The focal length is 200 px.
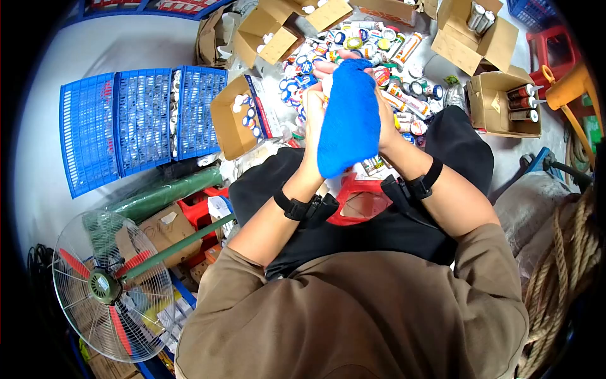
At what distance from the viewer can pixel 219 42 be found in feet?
3.49

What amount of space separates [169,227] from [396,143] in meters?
1.33

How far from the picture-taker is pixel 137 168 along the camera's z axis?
34.17 inches

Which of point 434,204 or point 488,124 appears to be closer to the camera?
point 434,204

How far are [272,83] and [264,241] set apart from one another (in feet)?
3.58

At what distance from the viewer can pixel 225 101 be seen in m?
1.18

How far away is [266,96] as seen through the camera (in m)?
1.08

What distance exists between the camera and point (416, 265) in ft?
0.77

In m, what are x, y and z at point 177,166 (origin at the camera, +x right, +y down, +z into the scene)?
(-1.008, -0.152, 1.186)

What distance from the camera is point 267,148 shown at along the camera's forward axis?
3.994ft

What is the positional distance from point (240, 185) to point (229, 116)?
846mm

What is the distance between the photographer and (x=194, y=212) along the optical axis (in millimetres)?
1249

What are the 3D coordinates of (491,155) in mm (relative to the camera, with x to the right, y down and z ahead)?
(375, -67, 276)

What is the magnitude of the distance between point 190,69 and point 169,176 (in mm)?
777

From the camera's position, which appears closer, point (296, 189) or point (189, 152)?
point (296, 189)

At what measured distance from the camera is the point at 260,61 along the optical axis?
1084 millimetres

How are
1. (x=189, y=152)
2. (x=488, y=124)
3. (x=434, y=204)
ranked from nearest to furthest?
(x=434, y=204), (x=488, y=124), (x=189, y=152)

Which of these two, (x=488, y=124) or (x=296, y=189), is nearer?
(x=296, y=189)

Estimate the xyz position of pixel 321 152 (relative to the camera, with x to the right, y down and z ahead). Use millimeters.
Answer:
(10, -41, 230)

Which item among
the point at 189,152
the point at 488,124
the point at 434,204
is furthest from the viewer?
the point at 189,152

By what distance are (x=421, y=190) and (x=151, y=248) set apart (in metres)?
1.11

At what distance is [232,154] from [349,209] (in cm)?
81.4

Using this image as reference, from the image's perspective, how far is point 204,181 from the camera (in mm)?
1384
